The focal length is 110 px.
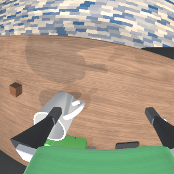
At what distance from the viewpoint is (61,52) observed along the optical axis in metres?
0.23

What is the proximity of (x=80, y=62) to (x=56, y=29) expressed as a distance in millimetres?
791

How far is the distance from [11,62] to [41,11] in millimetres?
852

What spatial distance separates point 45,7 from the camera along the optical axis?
30.38 inches

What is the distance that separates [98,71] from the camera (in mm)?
232

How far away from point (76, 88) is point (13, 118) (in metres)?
0.32

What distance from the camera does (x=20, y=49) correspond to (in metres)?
0.25

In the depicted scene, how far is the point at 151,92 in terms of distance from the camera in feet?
0.73

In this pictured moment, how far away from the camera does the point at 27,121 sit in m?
0.34

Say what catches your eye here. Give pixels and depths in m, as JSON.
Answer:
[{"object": "mug", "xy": [67, 108], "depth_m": 0.216}, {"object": "block", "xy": [15, 89], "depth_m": 0.264}]

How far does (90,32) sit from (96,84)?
0.69m

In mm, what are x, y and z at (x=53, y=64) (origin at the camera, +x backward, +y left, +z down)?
(-248, 82, -52)

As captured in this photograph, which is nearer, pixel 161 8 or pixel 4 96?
pixel 4 96

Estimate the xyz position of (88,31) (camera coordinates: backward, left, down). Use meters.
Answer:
(-0.789, 0.004, -0.443)

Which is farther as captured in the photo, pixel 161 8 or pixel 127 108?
pixel 161 8

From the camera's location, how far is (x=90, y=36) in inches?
31.45

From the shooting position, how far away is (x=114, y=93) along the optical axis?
242mm
